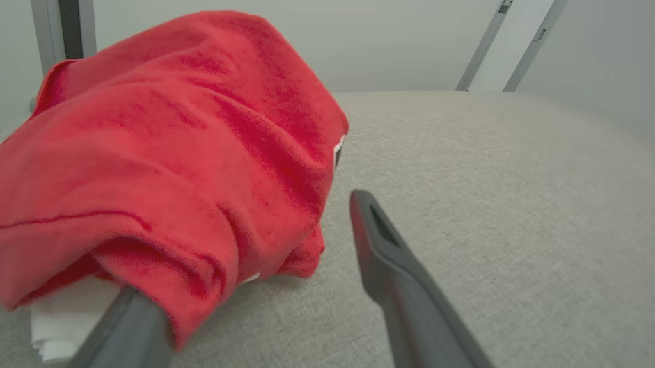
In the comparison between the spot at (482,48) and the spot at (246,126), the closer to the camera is the spot at (246,126).
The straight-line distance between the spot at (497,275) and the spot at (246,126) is 17 cm.
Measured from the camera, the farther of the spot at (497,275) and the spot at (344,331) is the spot at (497,275).
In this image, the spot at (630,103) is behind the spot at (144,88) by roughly 69 cm.
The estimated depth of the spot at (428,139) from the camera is 33 cm.
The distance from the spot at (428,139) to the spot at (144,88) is 28 cm.
